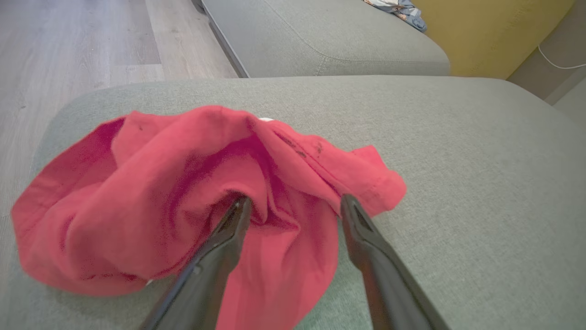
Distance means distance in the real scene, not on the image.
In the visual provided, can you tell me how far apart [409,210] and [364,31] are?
0.544m

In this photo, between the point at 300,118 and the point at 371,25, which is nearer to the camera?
the point at 300,118

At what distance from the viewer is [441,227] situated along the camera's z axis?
0.665 ft

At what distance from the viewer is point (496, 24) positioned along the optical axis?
0.635m

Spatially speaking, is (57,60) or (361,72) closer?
(361,72)

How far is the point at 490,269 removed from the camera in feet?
0.607

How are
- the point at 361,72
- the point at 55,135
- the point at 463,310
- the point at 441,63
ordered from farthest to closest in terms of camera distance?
the point at 441,63 → the point at 361,72 → the point at 55,135 → the point at 463,310

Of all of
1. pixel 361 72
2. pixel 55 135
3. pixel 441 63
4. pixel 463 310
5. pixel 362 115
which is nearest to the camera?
pixel 463 310

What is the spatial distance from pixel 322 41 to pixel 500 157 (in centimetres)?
41.8

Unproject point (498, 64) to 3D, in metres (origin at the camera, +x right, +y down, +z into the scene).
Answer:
(0.678, -0.330, 0.723)

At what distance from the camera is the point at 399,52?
584 millimetres

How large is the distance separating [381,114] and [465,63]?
2.119 feet

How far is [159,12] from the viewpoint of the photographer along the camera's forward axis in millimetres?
1259

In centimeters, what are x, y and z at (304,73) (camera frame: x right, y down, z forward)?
(2.8, -21.7, 54.2)

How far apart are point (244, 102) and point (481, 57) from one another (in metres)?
0.815

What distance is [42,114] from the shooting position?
0.654 m

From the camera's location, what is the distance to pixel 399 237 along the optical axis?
0.614 ft

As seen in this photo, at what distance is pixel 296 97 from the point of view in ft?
1.019

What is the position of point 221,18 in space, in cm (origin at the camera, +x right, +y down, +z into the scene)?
(-31.5, -64.7, 99.2)

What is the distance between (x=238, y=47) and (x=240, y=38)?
3.7 centimetres

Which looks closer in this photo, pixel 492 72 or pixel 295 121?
pixel 295 121

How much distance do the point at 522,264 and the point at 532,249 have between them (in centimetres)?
3.1

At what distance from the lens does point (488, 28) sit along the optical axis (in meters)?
0.650
